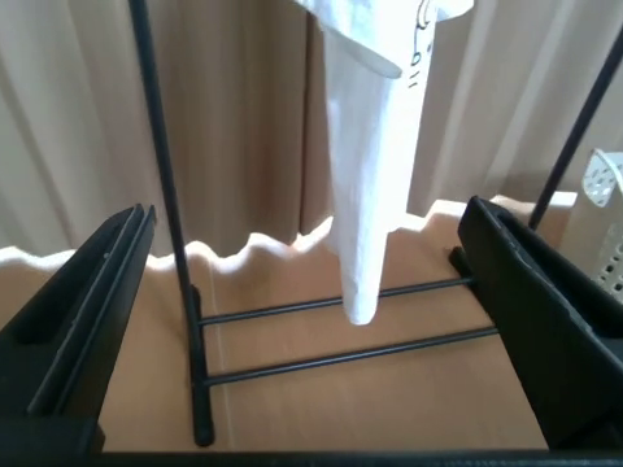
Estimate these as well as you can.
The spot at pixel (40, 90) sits 0.85 m from the camera.
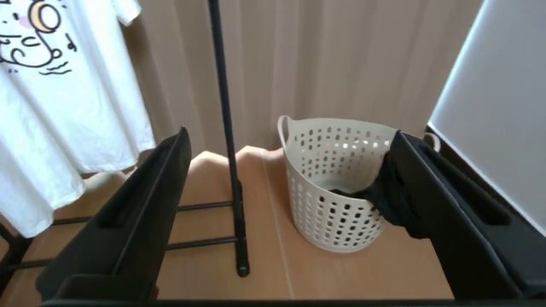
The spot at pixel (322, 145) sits 1.05 m from the camera.
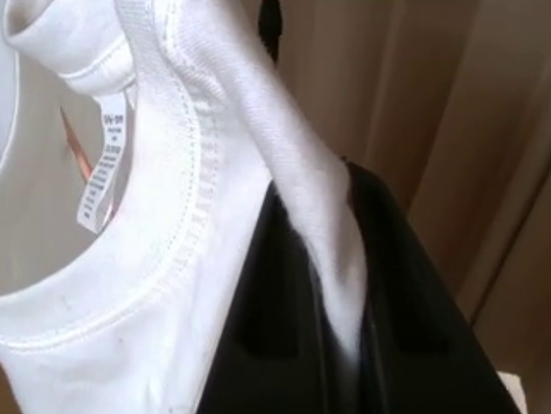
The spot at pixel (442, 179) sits 1.14 m from the camera.
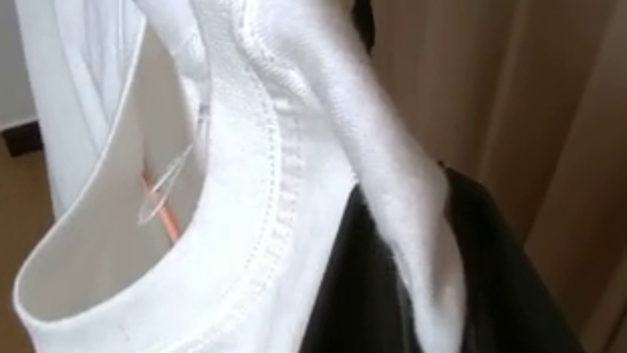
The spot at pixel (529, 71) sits 1.08 m from the camera.
